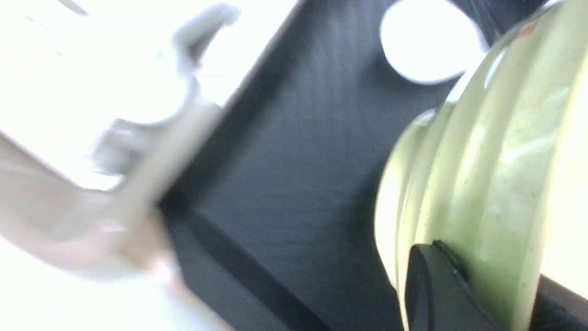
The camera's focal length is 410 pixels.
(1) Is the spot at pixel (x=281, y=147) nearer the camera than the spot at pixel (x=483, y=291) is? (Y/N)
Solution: N
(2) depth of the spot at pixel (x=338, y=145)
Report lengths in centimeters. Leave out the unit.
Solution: 30
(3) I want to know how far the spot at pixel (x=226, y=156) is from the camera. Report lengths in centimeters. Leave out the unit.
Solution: 30
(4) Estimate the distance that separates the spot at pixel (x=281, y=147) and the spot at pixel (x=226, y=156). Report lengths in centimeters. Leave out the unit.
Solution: 4
